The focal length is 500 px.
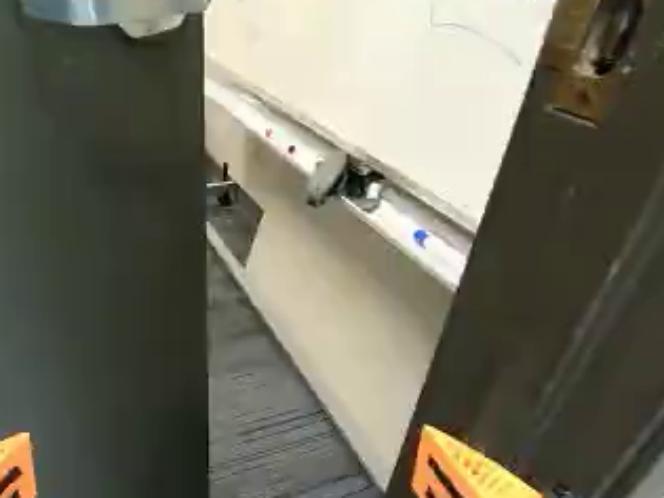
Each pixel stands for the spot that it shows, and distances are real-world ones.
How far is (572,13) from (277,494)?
1.127 meters

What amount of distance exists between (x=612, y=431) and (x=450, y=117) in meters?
0.580

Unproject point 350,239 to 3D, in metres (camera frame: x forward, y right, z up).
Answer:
(1.318, 0.038, 0.020)

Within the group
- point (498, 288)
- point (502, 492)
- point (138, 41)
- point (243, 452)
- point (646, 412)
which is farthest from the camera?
point (243, 452)

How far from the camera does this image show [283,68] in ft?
3.915

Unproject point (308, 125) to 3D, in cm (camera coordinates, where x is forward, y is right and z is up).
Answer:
(111.3, -5.8, 25.2)

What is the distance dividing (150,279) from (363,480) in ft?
2.951

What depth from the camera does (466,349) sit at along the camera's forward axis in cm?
34.5

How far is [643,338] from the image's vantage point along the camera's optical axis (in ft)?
0.827

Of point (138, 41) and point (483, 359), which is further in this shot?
point (138, 41)

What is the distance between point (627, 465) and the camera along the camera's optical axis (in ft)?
0.868

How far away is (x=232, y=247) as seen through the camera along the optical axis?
81.48 inches

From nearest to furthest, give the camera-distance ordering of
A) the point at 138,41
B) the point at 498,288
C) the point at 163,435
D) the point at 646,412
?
the point at 646,412 < the point at 498,288 < the point at 138,41 < the point at 163,435

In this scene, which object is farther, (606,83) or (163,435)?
(163,435)

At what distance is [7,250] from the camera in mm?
401

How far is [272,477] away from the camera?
3.847ft

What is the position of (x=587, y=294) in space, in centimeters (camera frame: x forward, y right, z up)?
(26.7, 11.6, -2.3)

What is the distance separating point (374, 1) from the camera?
0.894 meters

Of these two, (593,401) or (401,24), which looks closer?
(593,401)

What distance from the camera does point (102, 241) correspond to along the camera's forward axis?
19.19 inches

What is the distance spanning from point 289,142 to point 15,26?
79.5 cm

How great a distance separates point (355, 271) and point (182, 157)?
0.821 meters

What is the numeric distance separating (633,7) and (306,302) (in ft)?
4.367
